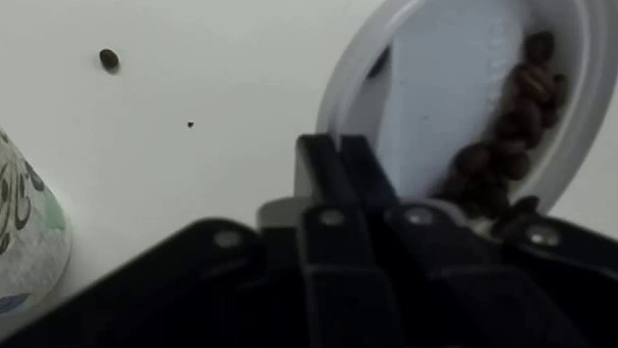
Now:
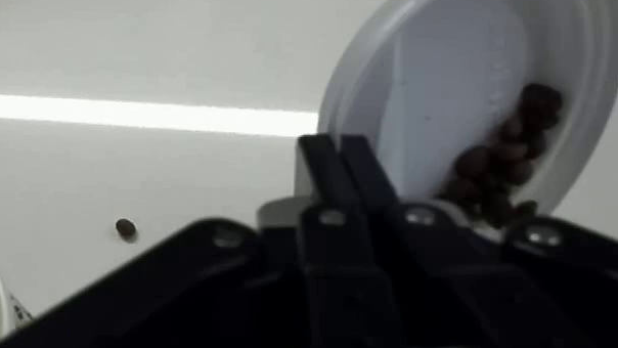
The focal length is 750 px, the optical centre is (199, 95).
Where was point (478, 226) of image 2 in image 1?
moved
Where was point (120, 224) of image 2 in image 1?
[103, 54]
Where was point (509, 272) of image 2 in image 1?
on the gripper
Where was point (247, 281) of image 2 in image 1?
on the gripper
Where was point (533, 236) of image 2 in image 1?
on the gripper
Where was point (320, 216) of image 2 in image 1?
on the gripper
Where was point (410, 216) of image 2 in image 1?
on the gripper
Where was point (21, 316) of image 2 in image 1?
out of view
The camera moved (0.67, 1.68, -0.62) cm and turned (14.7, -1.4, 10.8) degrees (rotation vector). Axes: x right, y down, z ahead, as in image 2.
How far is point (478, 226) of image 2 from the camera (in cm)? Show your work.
Match in image 1: it moved, so can't triangulate
Depth ≈ 20.2 cm
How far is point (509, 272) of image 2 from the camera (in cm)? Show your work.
Match in image 1: it moves with the camera, so can't triangulate
Depth ≈ 10.5 cm
